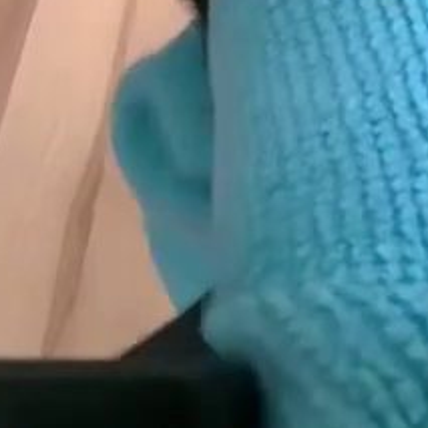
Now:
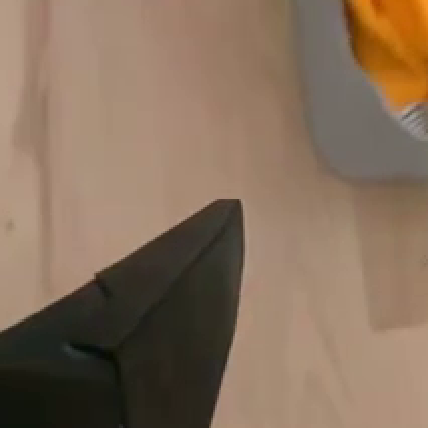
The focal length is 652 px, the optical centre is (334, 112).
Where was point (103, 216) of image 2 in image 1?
out of view
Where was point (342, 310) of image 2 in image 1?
out of view
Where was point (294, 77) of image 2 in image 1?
hidden
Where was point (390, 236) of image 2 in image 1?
out of view
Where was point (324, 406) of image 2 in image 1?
out of view
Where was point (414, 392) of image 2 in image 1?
out of view
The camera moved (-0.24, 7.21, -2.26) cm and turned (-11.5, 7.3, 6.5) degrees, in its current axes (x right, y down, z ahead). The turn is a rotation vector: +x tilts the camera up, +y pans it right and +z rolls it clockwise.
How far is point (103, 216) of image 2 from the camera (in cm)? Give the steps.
In image 1: out of view, so can't triangulate
Depth by eye ~ 26.6 cm
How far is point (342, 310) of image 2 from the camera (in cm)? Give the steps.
In image 1: out of view, so can't triangulate
Depth by eye ~ 29.3 cm
